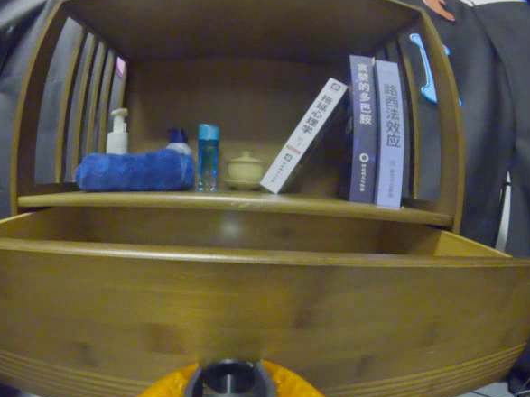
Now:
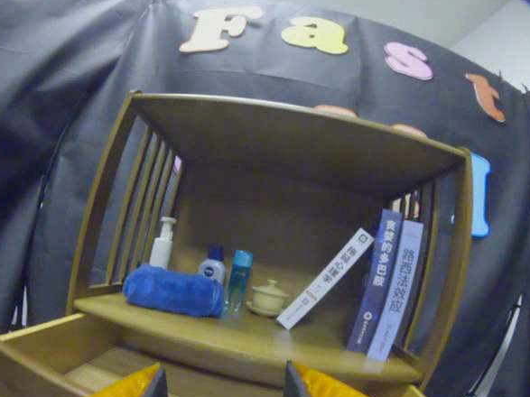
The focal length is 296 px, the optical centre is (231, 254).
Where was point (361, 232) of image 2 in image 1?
[332, 81]
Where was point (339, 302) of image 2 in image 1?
[325, 170]
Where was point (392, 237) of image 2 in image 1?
[367, 78]
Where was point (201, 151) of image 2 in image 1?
[143, 45]
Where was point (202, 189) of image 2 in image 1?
[151, 85]
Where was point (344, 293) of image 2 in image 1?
[328, 161]
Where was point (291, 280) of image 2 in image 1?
[265, 151]
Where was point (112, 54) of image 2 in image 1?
[39, 0]
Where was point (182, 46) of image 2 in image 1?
out of view
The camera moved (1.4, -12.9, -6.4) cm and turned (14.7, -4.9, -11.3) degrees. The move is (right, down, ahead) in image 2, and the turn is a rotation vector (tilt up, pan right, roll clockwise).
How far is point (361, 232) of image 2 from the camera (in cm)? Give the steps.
In image 1: (332, 81)
Lens distortion: too large to triangulate
Estimated depth ≈ 49.7 cm
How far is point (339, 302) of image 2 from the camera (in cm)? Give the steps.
In image 1: (325, 170)
Lens distortion: too large to triangulate
Estimated depth ≈ 65.4 cm
